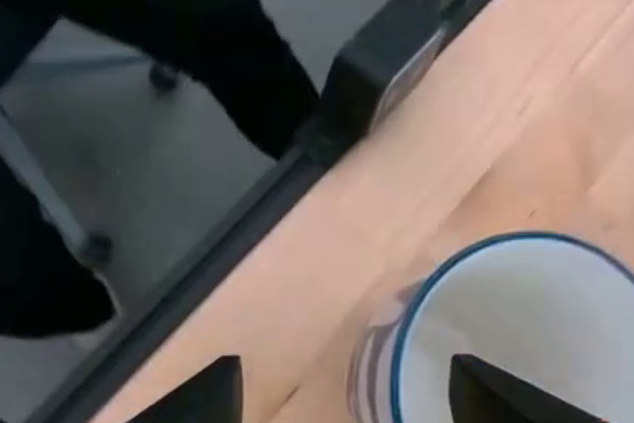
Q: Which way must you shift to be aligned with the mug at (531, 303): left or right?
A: right
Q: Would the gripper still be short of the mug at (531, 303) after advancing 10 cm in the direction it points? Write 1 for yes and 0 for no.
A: 0
